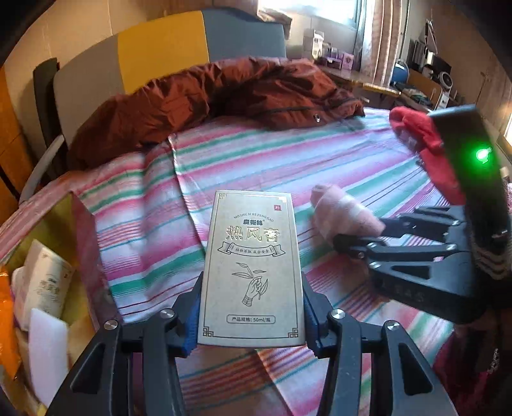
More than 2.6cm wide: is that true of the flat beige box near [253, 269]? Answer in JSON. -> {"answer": true}
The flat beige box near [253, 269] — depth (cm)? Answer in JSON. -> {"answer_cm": 10.0}
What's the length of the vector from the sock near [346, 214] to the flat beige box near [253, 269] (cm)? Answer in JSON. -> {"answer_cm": 10.4}
